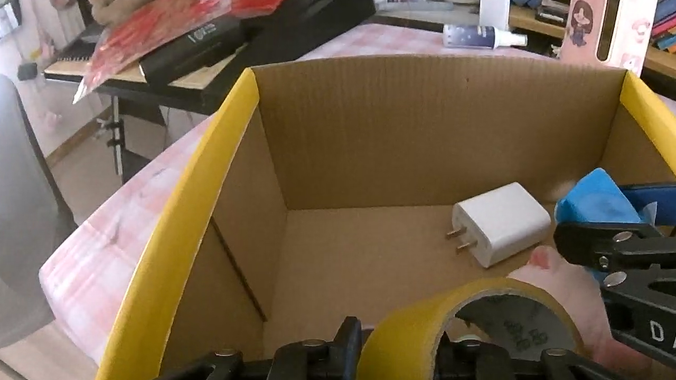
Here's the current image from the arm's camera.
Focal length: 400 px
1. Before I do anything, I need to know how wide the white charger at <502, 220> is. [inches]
2.2in, roughly.
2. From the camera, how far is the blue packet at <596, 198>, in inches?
It's about 5.9in away.
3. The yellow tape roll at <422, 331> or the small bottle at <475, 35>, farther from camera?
The small bottle is further away.
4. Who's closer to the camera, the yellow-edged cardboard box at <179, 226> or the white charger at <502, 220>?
The yellow-edged cardboard box is closest.
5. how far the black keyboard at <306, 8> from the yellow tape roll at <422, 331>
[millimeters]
Close to 559mm.
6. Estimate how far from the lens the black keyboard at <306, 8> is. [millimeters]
That's 511mm.
